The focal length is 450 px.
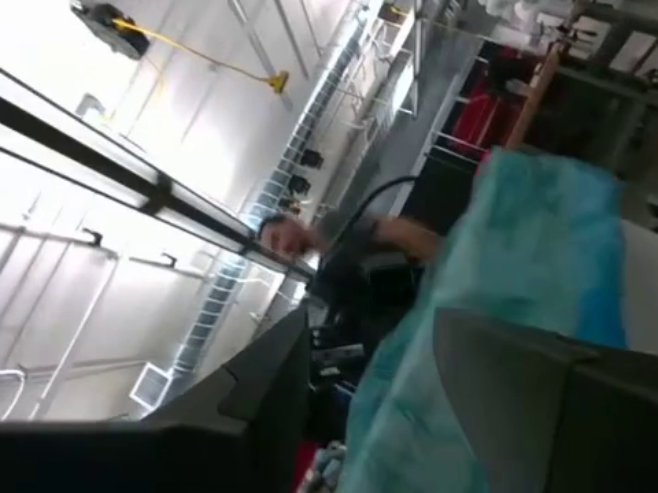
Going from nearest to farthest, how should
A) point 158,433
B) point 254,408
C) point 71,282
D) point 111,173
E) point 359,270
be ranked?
point 158,433 → point 254,408 → point 359,270 → point 111,173 → point 71,282

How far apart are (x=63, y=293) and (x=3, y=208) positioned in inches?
29.91

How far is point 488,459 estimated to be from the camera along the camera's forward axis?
0.075 meters

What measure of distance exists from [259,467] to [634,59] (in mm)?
3948

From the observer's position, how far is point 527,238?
146 mm

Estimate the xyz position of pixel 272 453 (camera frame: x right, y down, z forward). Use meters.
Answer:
(-0.009, 0.034, 0.073)

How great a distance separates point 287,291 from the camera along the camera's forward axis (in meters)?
4.506

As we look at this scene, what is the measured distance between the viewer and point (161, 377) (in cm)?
373.5

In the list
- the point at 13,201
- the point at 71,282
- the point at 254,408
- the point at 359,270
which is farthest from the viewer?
the point at 71,282

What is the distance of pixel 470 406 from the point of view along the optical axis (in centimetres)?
8.2

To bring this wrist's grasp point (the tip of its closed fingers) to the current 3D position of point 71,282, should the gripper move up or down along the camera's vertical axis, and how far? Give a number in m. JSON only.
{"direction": "down", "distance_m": 0.214}

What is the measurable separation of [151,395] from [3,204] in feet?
6.863

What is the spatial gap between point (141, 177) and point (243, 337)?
279.3 centimetres

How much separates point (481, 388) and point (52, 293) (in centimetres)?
319.7

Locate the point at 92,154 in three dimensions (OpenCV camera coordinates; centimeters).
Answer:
(-84.6, -33.1, 157.9)

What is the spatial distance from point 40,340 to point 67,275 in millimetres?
450

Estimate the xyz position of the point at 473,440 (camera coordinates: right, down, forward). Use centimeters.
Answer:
(2.7, 3.6, 8.1)

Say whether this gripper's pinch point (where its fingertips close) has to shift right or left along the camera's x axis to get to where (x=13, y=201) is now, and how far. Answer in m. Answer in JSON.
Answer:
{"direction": "left", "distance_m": 1.639}

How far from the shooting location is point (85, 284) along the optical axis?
9.620ft

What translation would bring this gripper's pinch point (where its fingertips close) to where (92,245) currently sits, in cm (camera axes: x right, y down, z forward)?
(-153.7, -2.4, 273.8)

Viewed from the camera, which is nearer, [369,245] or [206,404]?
[206,404]

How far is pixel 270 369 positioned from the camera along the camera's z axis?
7.5 centimetres

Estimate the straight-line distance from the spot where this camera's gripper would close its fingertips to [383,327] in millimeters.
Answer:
303

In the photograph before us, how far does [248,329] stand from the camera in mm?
4401

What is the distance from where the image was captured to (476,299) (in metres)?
0.141

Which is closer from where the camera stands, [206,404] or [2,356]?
[206,404]

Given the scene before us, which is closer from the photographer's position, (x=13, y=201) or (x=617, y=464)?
(x=617, y=464)
